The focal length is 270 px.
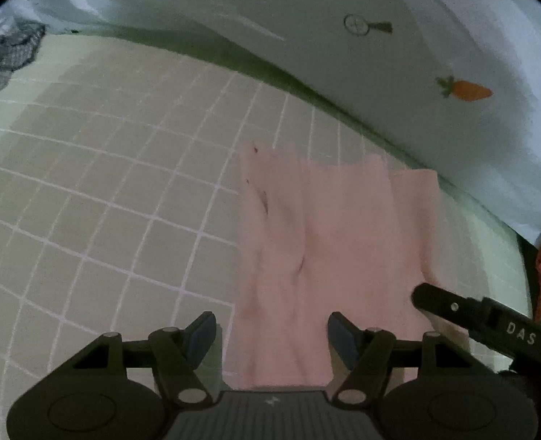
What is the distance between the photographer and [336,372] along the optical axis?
0.156 m

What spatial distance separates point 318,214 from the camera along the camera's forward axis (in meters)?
0.228

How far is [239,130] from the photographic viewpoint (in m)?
0.256

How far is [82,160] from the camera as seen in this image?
0.184 metres

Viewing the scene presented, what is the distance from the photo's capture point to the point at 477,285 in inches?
10.93

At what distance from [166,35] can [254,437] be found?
477 mm

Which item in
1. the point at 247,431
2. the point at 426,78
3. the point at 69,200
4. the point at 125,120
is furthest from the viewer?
the point at 426,78

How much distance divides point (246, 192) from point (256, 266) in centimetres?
6.5

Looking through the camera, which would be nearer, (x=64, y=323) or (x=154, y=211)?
(x=64, y=323)

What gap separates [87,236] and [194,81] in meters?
0.216

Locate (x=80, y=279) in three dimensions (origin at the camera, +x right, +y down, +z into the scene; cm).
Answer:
(-12.5, 3.6, 14.2)

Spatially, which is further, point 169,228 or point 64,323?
point 169,228

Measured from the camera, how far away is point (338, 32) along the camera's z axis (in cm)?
26.1

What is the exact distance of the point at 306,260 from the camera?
196mm

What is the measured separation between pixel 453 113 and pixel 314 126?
193 millimetres

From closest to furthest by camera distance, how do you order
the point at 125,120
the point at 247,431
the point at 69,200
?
the point at 247,431, the point at 69,200, the point at 125,120

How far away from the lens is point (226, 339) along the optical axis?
156mm

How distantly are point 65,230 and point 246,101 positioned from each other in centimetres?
22.8

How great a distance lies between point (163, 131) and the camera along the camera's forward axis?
226 millimetres

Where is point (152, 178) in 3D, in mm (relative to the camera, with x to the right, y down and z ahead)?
(-93, -34, 198)

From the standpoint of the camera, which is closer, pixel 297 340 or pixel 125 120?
pixel 297 340

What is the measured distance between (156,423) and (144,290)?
4.97 inches

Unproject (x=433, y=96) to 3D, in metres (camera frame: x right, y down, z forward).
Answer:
(0.206, -0.164, 0.273)
